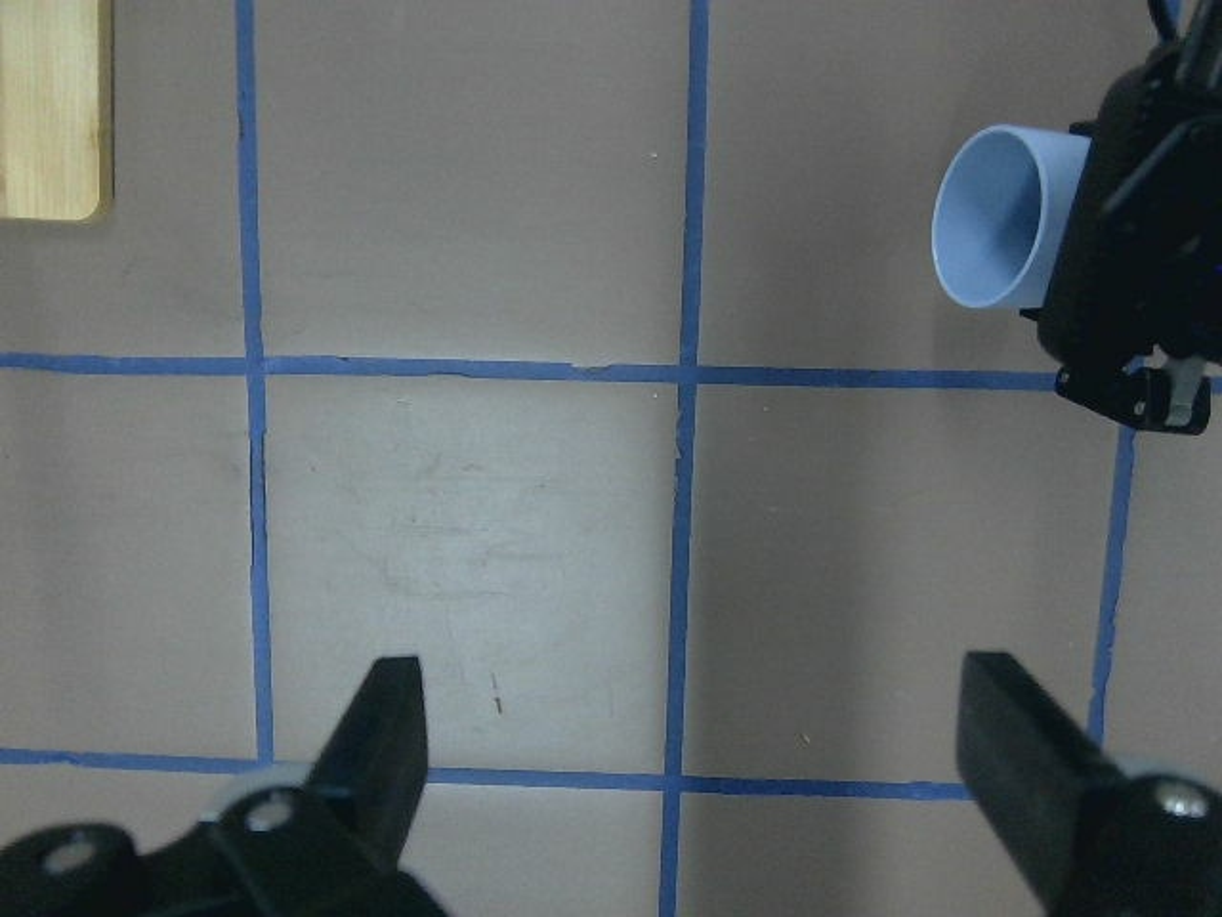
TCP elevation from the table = 13.2 in
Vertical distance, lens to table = 19.2 in
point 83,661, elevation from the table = 0.0 in
